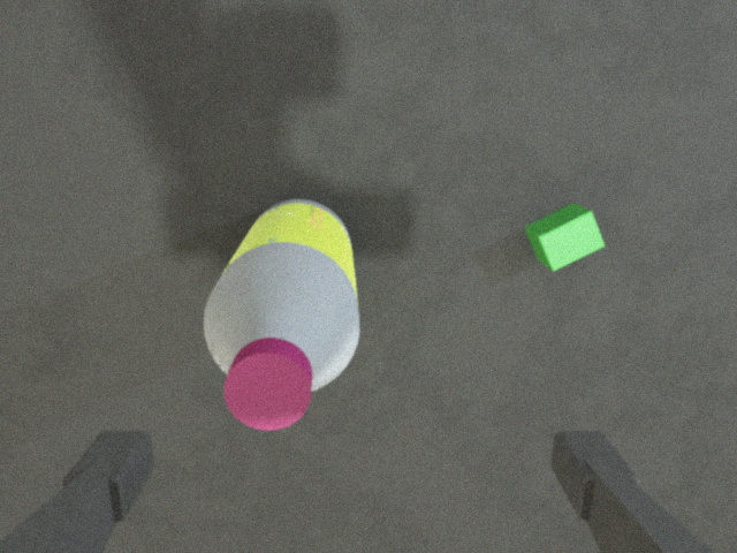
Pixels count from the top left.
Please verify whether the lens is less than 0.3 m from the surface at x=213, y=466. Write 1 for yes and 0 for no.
0

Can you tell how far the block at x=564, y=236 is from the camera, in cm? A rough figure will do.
36

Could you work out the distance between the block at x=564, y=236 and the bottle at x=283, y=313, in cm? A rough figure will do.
21

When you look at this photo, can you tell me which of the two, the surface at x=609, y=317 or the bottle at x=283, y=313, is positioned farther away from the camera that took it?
surface at x=609, y=317

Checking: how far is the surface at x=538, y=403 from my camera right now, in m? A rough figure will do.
0.43

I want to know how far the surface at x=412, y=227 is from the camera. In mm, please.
380

